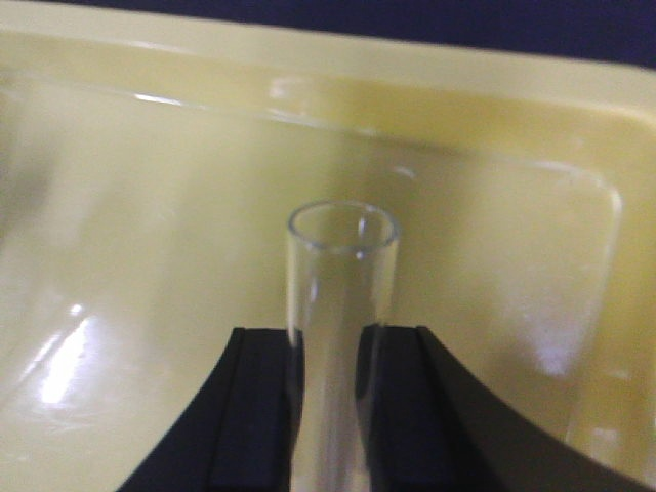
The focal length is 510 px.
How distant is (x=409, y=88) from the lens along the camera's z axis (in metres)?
0.162

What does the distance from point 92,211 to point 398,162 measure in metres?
0.136

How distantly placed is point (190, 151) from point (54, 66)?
0.077m

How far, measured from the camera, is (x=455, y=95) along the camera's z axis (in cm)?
15.7

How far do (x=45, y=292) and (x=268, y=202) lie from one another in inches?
4.38

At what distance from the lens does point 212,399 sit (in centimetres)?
8.9

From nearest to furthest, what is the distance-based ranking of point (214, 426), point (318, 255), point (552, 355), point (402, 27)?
point (214, 426) → point (318, 255) → point (552, 355) → point (402, 27)

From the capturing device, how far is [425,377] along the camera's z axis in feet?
0.314

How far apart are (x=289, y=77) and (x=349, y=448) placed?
4.81 inches

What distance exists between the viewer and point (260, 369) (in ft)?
0.323

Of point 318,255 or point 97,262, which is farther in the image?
point 97,262

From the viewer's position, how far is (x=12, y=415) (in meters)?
0.222

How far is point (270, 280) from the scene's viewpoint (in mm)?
195

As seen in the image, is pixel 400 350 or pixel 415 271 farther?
pixel 415 271

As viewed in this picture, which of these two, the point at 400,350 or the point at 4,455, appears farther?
the point at 4,455

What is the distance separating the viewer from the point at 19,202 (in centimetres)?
23.6

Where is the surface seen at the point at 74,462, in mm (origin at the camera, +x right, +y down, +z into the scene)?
(-104, 96, 210)

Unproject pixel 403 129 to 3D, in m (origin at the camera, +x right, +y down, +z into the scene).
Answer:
(0.027, -0.036, 0.183)

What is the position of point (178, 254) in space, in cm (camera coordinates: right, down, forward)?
(-6.1, 1.0, 20.9)

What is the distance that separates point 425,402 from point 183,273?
0.140 meters

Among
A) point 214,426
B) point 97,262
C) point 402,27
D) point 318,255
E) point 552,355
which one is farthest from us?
point 97,262

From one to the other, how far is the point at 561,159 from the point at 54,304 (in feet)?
0.693

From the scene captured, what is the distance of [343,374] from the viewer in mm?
109
